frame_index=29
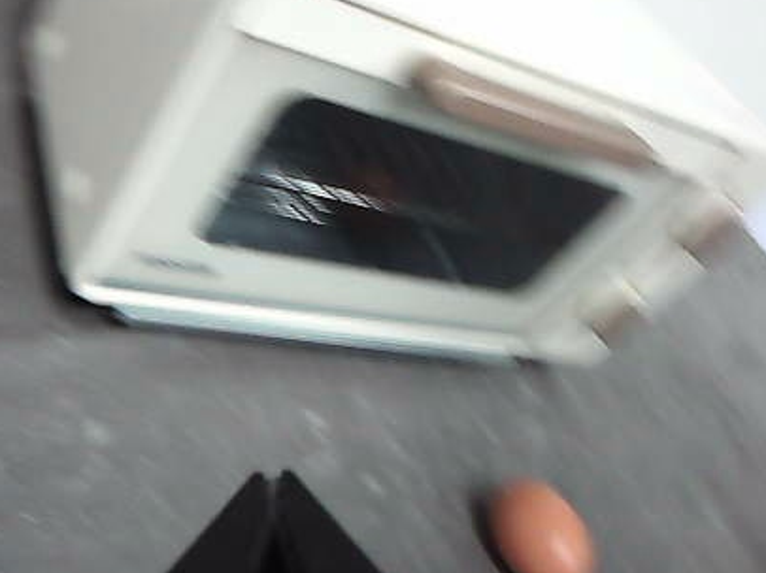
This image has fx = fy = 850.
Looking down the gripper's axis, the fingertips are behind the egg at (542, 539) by 25.0 centimetres.
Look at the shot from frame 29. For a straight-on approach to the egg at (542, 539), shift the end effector 13.1 centimetres to the right and 19.4 centimetres down.
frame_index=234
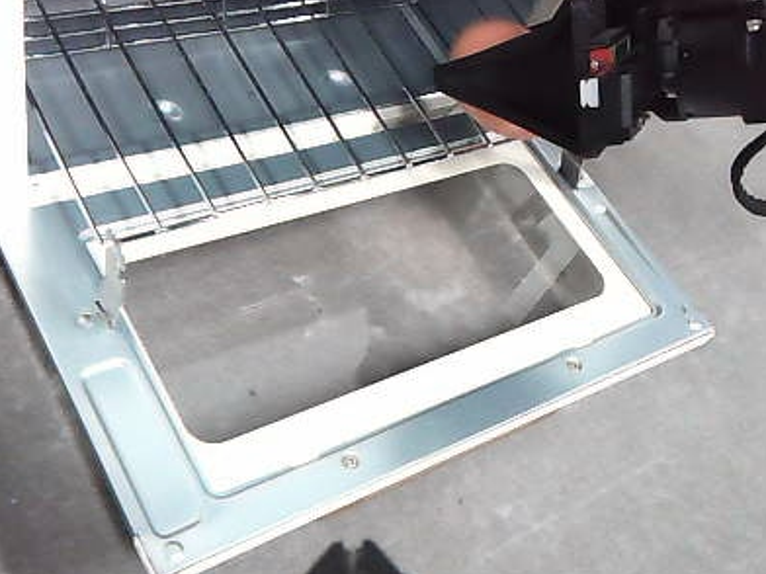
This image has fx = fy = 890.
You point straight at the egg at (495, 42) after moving 6.4 centimetres to the right and 6.2 centimetres up.
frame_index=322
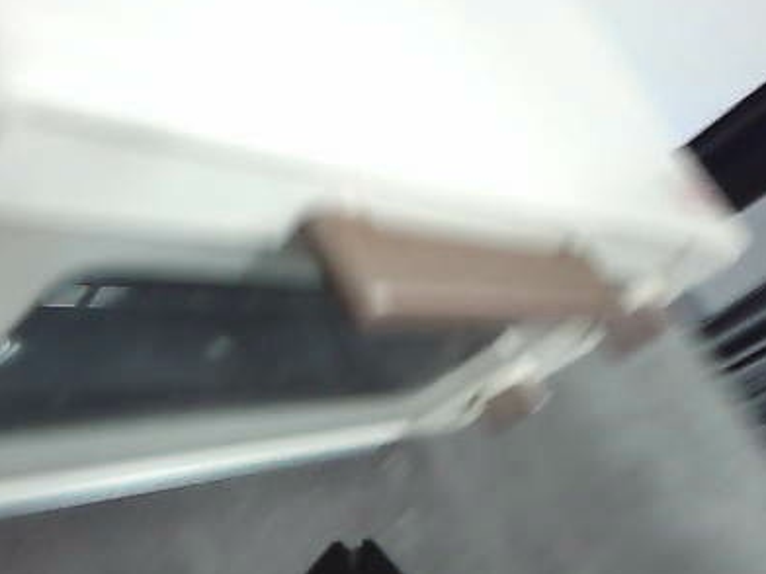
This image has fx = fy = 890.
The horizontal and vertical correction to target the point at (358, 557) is 0.1 centimetres to the left and 0.6 centimetres up.
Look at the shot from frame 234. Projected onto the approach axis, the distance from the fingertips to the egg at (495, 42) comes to 33.1 centimetres.
